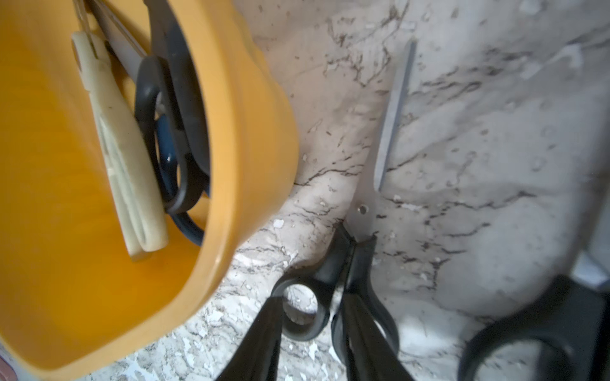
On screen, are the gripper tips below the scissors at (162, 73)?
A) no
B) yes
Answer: B
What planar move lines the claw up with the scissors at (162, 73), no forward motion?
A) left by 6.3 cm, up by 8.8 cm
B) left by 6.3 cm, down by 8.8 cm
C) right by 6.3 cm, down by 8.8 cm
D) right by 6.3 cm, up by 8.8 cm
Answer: A
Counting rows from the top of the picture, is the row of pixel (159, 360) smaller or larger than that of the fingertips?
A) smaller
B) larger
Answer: B
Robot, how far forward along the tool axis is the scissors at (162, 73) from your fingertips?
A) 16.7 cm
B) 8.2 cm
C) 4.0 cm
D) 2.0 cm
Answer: C
